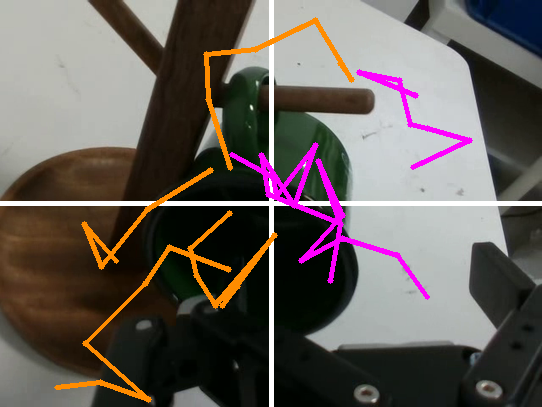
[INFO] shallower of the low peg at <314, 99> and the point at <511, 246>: the low peg at <314, 99>
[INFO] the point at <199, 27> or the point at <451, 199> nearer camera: the point at <199, 27>
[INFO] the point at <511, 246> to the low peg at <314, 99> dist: 54.8 in
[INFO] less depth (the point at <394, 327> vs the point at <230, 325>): the point at <230, 325>
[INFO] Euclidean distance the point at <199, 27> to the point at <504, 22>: 39.5 in
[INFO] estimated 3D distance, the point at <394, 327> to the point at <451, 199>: 6.9 in
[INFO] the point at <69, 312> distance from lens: 10.2 in
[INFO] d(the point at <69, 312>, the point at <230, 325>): 6.4 in
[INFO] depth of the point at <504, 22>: 39.6 in
